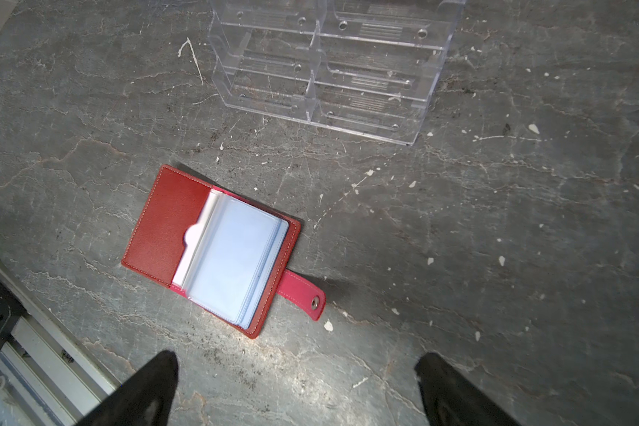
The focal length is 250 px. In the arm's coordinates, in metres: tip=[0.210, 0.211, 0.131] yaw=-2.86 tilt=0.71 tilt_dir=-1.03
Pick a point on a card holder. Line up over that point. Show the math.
Card holder: pixel (163, 226)
Where the gripper would land: (328, 317)
Offset right in the picture ≈ -0.161 m
Offset up in the picture ≈ 0.079 m
Picture right, in the arm's axes = (cos(yaw), sin(yaw)) = (cos(-2.86), sin(-2.86)) = (-0.961, -0.278)
Picture up, in the arm's axes = (-sin(yaw), cos(yaw)) = (0.278, -0.961)
Move = offset right × picture right + offset up × picture up = -0.161 × (-0.961, -0.278) + 0.079 × (0.278, -0.961) = (0.177, -0.031) m
New position = tip + move = (0.210, 0.211) + (0.177, -0.031) = (0.387, 0.180) m
Distance to move = √(0.177² + (-0.031)²) = 0.180 m
Already lined up (within 0.02 m)? 0.180 ≥ 0.02, so no
